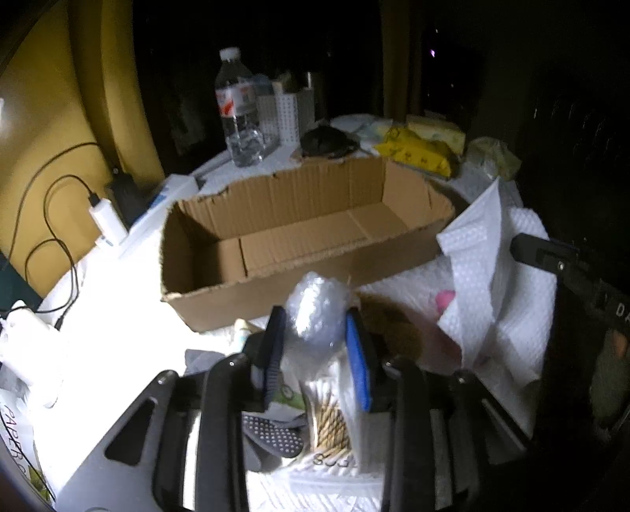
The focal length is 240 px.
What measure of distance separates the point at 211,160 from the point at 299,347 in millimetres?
452

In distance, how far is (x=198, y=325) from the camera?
181mm

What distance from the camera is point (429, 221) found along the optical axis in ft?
0.784

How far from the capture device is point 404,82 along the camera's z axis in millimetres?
661

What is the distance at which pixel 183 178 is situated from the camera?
350 mm

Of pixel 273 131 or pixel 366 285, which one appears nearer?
pixel 366 285

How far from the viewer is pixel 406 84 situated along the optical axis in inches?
26.43

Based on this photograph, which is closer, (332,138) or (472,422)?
(472,422)

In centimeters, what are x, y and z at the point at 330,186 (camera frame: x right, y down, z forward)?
(1.9, -7.9, 27.3)

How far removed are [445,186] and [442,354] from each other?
0.958 ft

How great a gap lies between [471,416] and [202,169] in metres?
0.489

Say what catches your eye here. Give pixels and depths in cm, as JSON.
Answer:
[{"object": "cardboard box", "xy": [299, 232], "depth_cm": 27.7}, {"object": "bubble wrap ball", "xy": [317, 311], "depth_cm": 10.7}]

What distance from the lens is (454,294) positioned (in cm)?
18.6

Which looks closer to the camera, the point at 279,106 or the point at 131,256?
the point at 131,256

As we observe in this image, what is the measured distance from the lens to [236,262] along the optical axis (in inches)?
9.60

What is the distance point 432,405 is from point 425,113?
1.208 m

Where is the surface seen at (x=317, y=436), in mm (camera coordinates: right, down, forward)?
(3, 109, 114)

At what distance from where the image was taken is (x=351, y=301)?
119 millimetres
